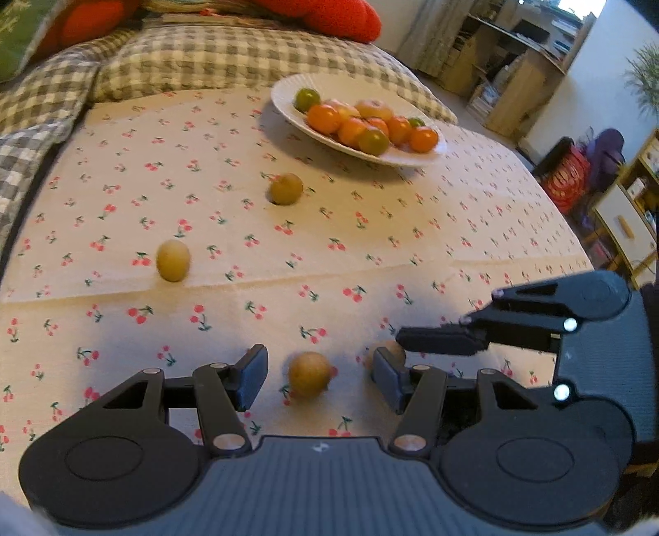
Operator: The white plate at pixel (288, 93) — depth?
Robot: 31.2 centimeters
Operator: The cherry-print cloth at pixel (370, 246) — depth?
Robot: 25.8 centimeters
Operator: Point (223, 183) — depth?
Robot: 25.6 centimeters
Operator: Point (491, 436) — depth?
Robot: 5.4 centimeters
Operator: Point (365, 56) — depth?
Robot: 40.8 centimeters
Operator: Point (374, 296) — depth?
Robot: 23.1 centimeters
